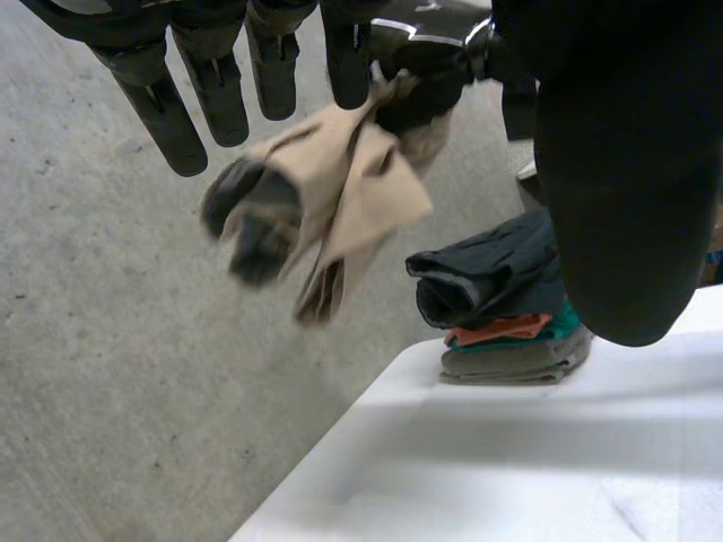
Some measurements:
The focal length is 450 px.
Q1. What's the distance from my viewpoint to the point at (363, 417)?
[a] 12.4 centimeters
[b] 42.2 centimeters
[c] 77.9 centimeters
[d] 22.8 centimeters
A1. [c] 77.9 centimeters

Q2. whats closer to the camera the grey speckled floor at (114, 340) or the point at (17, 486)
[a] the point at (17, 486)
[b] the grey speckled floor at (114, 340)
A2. [a] the point at (17, 486)

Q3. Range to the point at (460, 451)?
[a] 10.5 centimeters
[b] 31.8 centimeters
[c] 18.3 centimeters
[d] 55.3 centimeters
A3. [d] 55.3 centimeters

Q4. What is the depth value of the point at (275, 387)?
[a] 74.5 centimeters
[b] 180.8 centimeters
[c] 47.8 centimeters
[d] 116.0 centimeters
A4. [a] 74.5 centimeters

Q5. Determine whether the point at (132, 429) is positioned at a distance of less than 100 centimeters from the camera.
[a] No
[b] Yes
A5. [b] Yes

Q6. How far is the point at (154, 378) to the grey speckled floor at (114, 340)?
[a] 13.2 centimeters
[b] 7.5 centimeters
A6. [b] 7.5 centimeters

